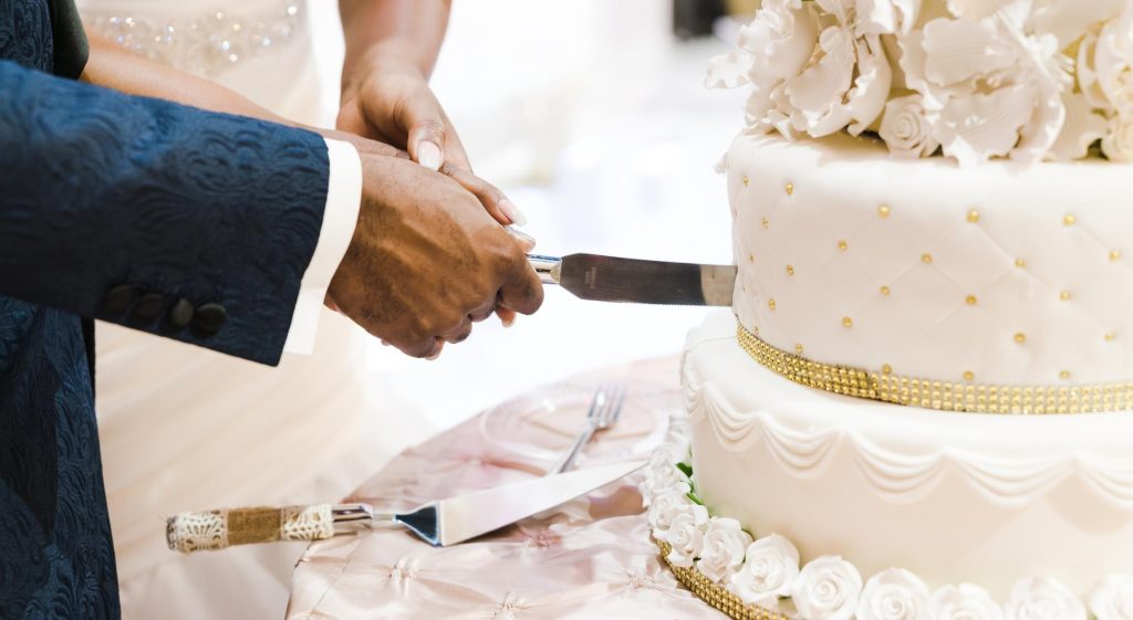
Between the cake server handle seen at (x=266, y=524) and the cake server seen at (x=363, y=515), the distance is 5cm.
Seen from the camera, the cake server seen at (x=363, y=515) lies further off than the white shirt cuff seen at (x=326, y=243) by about 17cm.
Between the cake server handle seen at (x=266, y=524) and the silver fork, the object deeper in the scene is the silver fork.
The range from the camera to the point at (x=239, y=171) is 69cm.
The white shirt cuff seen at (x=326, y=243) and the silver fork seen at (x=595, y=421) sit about 36cm from each other.
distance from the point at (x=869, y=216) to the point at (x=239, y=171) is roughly 28cm
